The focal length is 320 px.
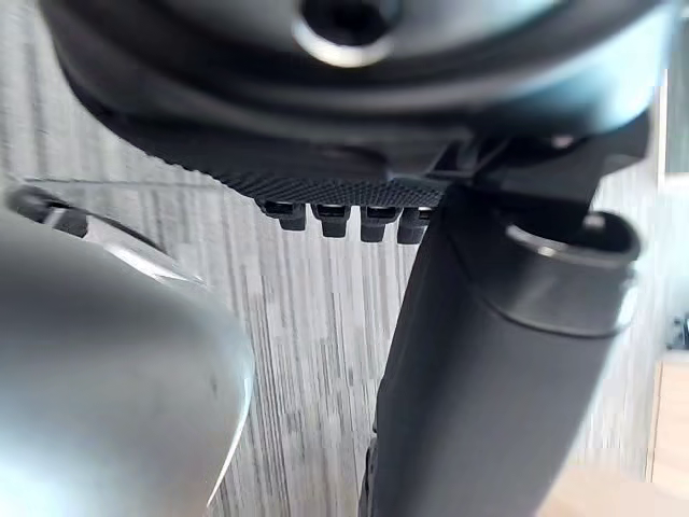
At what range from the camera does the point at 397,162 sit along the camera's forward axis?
0.050m

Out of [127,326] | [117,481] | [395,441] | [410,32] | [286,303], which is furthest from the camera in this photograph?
[286,303]

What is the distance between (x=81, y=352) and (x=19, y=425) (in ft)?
0.097

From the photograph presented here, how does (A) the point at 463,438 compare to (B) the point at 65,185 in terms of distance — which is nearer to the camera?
(A) the point at 463,438

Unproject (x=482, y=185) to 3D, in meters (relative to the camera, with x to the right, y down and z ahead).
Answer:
(0.020, -0.014, 0.051)

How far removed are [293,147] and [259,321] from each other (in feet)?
2.096

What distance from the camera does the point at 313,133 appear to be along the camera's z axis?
4.8 cm

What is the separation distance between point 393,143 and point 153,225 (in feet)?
1.945

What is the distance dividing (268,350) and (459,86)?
681mm

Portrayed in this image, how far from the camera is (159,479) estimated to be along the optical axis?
5.38 inches

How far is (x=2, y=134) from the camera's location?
0.422 meters

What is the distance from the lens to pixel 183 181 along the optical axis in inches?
21.64

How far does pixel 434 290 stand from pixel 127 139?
63mm

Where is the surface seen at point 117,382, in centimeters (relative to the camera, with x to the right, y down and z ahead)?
(-9.6, 4.3, 12.9)

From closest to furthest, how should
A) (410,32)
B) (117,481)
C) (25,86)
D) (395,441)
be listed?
(410,32)
(395,441)
(117,481)
(25,86)

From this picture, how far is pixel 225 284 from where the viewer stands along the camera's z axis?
60.5cm

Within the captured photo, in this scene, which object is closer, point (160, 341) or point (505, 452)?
point (505, 452)

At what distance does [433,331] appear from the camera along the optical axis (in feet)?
0.175

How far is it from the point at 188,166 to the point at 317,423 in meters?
0.779

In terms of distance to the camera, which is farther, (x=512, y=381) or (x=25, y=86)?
(x=25, y=86)

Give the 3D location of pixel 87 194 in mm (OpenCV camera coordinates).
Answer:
(-404, -121, 480)

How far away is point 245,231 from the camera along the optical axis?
0.620m

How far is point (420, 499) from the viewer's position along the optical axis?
62 mm
